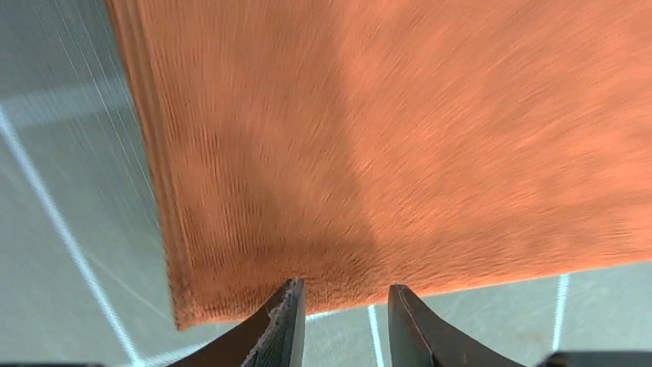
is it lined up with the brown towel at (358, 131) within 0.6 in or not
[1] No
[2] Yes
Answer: 1
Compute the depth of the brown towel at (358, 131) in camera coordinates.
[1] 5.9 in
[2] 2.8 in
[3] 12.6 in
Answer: 1
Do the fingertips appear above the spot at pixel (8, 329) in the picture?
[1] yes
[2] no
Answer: 1
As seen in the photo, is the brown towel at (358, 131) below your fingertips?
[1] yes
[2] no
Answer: 2
